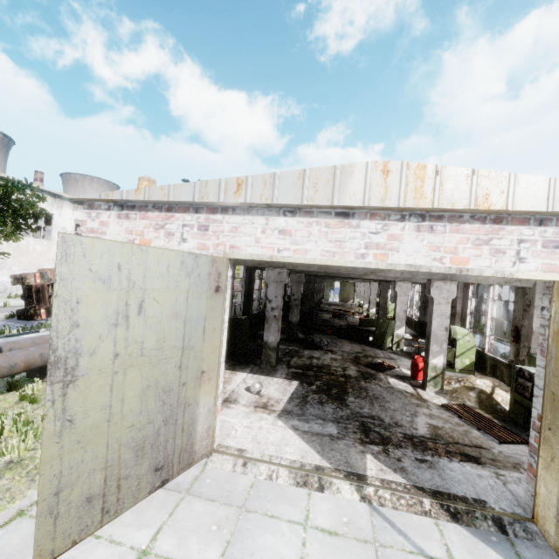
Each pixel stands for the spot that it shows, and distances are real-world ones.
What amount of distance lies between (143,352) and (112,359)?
0.45m

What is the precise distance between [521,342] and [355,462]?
8120 millimetres

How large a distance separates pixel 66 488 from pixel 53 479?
245mm

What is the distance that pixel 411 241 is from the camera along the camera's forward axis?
4863 millimetres

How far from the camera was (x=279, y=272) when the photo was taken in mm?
10898

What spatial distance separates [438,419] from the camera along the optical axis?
25.5ft

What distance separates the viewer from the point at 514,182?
4.34 metres

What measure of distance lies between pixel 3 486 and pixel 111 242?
4450 mm

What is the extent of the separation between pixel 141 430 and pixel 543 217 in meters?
7.07

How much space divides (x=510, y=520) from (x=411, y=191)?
18.2 feet

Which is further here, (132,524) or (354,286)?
(354,286)

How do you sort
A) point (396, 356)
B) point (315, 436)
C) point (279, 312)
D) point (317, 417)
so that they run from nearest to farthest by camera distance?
point (315, 436), point (317, 417), point (279, 312), point (396, 356)

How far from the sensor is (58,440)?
10.7ft

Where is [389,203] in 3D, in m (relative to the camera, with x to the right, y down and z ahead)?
(1.86, -1.27, 4.71)

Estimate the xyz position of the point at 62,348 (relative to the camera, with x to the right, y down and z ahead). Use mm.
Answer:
(-2500, 790, 3219)

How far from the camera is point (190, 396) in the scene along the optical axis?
4.92 m

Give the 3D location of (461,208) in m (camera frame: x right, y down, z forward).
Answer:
(2.92, -1.14, 4.49)

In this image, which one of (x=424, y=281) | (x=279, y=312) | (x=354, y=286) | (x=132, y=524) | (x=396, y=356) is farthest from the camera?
(x=354, y=286)

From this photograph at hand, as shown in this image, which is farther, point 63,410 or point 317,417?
point 317,417

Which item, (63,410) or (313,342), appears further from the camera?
(313,342)

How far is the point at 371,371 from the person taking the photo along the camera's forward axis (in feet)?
38.0

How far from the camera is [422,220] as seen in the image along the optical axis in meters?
4.83

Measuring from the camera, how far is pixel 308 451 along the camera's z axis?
19.2ft
